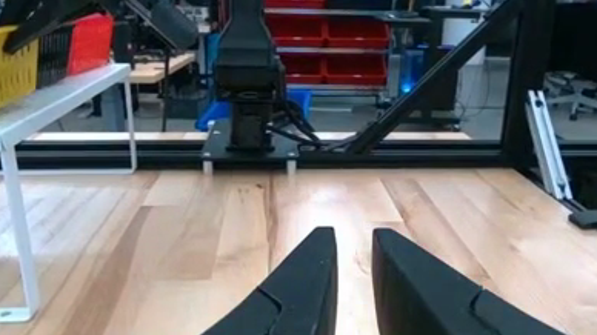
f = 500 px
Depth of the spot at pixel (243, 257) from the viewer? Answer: 441 mm
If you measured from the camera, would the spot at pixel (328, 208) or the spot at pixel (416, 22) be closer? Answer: The spot at pixel (328, 208)
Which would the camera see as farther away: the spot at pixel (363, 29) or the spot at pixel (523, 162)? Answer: The spot at pixel (363, 29)
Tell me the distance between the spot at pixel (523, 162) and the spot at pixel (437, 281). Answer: 657 mm
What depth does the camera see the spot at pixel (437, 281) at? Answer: 77 mm
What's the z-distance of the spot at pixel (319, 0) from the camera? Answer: 3614 mm
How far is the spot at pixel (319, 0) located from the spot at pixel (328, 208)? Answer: 3318 mm
